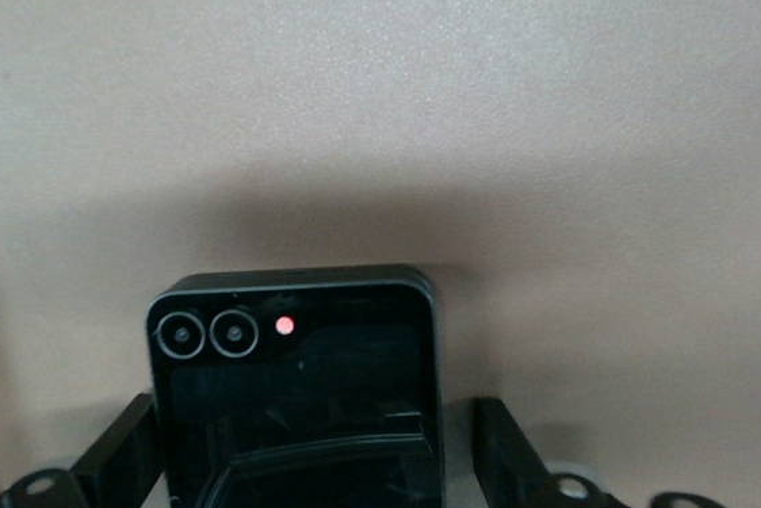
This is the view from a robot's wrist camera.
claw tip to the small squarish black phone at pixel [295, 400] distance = 4.1 centimeters
